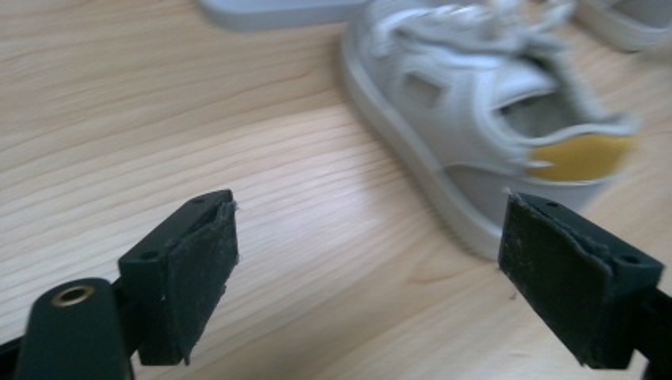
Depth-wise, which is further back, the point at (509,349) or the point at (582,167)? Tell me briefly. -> The more distant is the point at (509,349).
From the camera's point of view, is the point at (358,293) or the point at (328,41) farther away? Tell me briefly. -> the point at (328,41)
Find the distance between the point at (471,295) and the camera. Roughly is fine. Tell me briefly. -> It's 15 centimetres away.
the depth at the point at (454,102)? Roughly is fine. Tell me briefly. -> That's 13 centimetres.
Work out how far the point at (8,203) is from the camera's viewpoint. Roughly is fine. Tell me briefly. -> 13 centimetres or so.
